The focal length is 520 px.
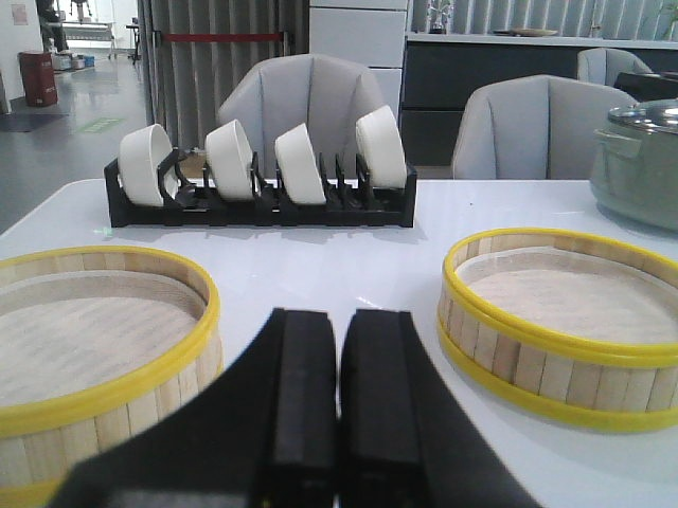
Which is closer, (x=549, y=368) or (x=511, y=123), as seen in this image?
(x=549, y=368)

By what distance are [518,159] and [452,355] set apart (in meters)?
0.779

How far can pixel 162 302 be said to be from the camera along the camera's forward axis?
466 millimetres

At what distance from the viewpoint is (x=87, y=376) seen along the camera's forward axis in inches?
14.72

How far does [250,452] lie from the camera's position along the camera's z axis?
6.9 centimetres

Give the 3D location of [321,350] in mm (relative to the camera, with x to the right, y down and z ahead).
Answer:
(-3, 23, 98)

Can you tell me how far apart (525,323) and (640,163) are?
46.6 centimetres

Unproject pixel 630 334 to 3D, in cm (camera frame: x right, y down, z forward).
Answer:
(23.6, 8.5, 42.5)

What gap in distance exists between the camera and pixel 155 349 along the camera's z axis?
0.406 m

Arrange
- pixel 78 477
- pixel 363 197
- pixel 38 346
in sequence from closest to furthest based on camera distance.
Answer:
pixel 78 477 < pixel 38 346 < pixel 363 197

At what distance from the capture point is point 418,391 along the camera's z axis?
8.8 centimetres

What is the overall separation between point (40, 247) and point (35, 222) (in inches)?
3.40

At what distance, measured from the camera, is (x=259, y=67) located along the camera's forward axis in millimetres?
1538

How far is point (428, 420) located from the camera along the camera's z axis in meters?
0.081

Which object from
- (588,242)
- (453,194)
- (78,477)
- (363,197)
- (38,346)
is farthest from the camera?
(453,194)

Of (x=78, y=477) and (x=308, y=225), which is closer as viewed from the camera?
(x=78, y=477)

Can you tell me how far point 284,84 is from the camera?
5.013 feet

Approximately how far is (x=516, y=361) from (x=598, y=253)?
8.30 inches

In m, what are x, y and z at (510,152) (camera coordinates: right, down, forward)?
(0.361, -0.164, 1.105)

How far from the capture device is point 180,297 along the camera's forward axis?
0.462 meters

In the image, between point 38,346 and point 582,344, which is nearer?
point 582,344

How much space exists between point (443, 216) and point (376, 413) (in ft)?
2.311

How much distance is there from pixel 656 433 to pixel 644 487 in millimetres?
60
